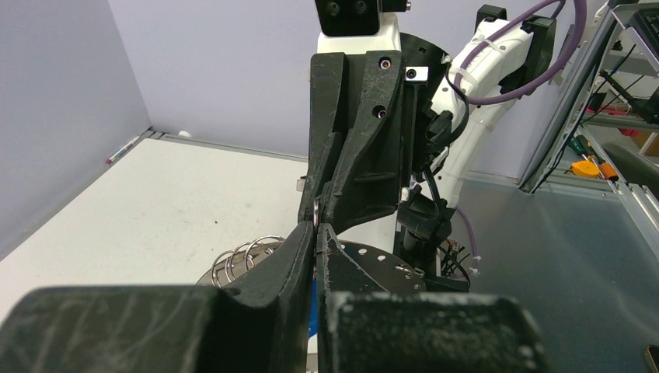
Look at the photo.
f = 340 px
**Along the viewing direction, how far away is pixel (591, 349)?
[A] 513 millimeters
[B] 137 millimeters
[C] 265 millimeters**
[A]

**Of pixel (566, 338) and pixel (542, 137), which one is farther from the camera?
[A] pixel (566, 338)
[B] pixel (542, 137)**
[B]

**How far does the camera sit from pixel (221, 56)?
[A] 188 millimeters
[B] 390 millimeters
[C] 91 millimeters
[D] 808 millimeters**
[D]

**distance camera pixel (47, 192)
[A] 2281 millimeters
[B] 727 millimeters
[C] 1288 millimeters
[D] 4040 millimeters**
[B]

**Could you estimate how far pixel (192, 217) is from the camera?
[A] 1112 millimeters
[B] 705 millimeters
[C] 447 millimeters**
[B]

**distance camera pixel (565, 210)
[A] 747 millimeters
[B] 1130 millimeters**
[A]

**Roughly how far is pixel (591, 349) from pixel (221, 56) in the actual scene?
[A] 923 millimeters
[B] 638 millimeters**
[A]

